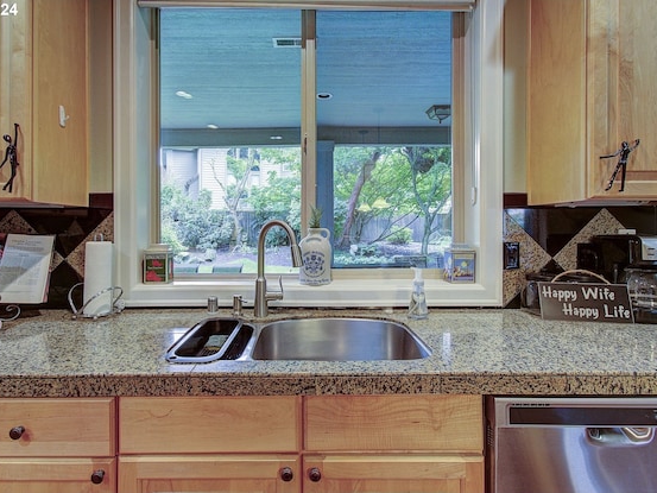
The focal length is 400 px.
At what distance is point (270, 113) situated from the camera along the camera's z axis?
1.77 m

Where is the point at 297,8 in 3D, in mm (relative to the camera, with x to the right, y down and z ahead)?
(-120, -938, 1603)

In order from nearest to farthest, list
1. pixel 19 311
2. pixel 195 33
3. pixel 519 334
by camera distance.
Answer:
1. pixel 519 334
2. pixel 19 311
3. pixel 195 33

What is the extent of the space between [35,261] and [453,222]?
1.61 m

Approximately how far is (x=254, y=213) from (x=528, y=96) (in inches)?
46.6

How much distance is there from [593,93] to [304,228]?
112cm

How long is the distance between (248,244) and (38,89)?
34.5 inches

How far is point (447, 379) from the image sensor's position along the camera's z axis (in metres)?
0.88

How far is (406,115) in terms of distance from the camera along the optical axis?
1.75 meters

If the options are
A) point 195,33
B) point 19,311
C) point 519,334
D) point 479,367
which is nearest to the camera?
point 479,367

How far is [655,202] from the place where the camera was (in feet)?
4.69

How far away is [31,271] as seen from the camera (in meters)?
1.47

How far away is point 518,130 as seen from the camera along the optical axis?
153 centimetres

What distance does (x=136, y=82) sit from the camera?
156 centimetres

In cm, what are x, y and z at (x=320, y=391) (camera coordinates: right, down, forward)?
(-2, 32, 89)

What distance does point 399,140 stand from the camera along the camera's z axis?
1753mm

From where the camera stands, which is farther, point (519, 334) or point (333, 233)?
point (333, 233)

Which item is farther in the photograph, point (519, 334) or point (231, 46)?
point (231, 46)

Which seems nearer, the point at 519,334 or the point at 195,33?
the point at 519,334

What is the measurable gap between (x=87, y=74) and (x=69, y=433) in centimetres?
126

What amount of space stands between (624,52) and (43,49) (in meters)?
1.73

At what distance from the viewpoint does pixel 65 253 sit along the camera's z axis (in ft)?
5.18

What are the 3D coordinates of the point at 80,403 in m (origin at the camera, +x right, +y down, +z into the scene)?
(-0.55, 0.35, 0.92)
